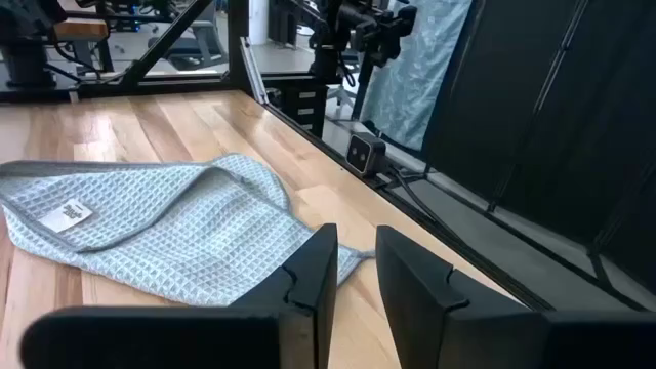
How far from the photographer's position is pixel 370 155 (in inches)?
17.82

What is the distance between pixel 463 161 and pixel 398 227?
1894 millimetres

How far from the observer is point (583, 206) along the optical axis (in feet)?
5.515

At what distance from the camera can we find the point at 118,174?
346mm

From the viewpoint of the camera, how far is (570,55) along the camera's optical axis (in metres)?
1.529

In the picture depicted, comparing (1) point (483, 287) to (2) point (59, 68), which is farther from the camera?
(2) point (59, 68)

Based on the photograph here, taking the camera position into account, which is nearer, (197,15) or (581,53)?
(197,15)

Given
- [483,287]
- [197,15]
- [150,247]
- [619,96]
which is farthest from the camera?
[619,96]

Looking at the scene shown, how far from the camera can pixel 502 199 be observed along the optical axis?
1.997 m

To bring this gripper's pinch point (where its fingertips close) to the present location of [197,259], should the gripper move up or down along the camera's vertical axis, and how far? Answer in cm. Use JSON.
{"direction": "down", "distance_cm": 4.5}

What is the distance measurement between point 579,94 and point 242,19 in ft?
5.295

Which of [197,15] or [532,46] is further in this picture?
[532,46]

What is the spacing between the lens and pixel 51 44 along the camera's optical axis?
0.558 m

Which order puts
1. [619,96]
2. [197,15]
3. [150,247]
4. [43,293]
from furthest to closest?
[619,96]
[197,15]
[150,247]
[43,293]

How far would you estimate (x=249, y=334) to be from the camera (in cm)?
3.5

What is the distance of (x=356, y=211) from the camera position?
0.393 metres

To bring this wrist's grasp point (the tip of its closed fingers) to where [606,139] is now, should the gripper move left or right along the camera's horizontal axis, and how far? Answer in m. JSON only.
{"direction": "right", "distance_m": 1.271}

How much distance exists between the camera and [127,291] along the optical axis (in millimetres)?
262

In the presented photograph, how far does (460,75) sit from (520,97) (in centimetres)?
36.5

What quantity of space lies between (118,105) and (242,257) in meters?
0.459

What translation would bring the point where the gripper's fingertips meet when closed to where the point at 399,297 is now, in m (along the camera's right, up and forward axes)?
(0.007, -0.008, -0.027)

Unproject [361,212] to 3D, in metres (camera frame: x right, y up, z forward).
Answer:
(0.036, -0.029, 0.392)

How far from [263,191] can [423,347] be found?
1.117ft

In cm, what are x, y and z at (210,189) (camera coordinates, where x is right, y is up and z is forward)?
(-13.1, -0.1, 36.1)

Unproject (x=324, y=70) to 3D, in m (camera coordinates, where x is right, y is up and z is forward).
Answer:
(-0.015, 0.295, 0.830)

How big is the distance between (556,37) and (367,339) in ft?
6.053

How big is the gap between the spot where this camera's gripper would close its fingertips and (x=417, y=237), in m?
0.271
